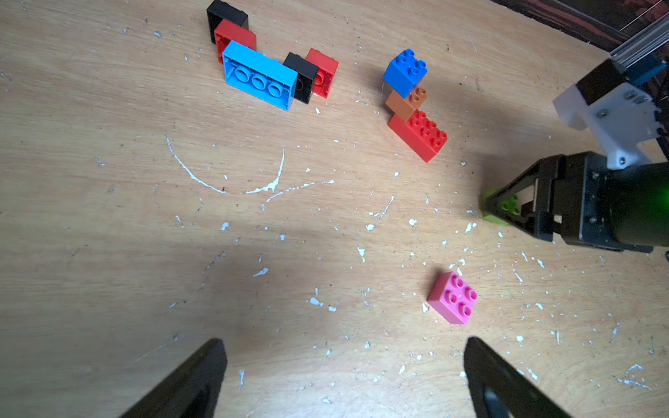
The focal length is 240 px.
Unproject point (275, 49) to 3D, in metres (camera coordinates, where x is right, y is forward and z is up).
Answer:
(-0.066, 0.279, 0.169)

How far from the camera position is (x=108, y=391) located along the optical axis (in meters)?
0.149

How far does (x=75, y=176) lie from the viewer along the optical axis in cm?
18.2

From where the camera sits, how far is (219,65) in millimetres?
250

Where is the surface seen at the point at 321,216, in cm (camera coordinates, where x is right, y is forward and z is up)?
(-1.2, 22.7, -0.7)

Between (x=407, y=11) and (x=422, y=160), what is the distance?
0.259 meters

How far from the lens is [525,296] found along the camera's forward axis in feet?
0.873

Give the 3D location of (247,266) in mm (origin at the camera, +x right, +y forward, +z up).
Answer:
(-69, 195, -43)

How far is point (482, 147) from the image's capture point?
1.079 feet

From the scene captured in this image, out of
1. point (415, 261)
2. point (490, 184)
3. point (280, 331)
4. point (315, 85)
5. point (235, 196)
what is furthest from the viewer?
point (490, 184)

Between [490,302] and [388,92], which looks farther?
[388,92]

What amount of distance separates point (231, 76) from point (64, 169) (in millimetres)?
147

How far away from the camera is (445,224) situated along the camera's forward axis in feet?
0.874

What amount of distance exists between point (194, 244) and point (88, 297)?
6.5 cm

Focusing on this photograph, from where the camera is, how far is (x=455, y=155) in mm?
309

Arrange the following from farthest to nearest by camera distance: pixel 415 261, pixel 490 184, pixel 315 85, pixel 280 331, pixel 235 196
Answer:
pixel 490 184 > pixel 315 85 > pixel 415 261 > pixel 235 196 > pixel 280 331

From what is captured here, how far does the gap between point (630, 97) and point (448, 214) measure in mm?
157

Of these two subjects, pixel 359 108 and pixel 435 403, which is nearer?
pixel 435 403

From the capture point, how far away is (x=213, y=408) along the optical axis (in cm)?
8.8

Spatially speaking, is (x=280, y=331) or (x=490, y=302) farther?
(x=490, y=302)

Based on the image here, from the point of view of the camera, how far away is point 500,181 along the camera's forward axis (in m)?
0.317

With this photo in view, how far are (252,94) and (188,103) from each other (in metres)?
0.058

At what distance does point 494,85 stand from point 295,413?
48.1cm
